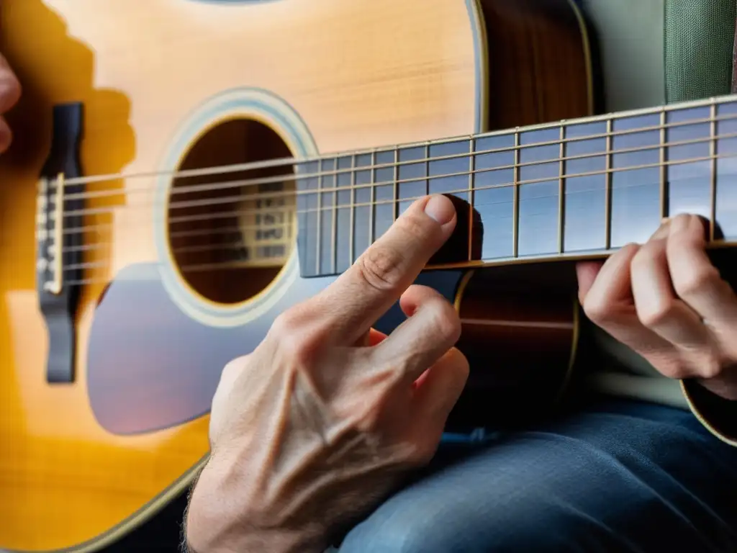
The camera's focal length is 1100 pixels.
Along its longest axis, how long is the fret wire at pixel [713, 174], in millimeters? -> Roughly 50 millimeters
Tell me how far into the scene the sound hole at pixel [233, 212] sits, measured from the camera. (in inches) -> Roughly 23.5 inches
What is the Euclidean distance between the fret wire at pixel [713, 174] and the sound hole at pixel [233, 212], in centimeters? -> Roughly 28.7 centimeters
